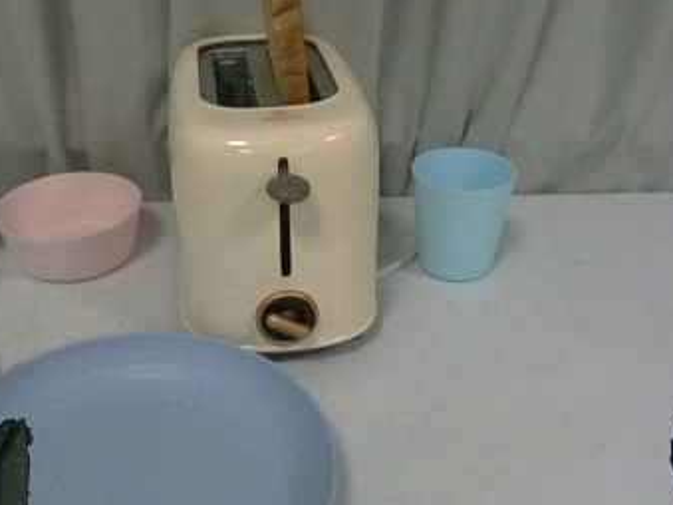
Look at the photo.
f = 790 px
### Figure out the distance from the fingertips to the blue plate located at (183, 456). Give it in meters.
About 0.365 meters.

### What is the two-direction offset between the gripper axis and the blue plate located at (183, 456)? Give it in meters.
Left by 0.051 meters / down by 0.258 meters.

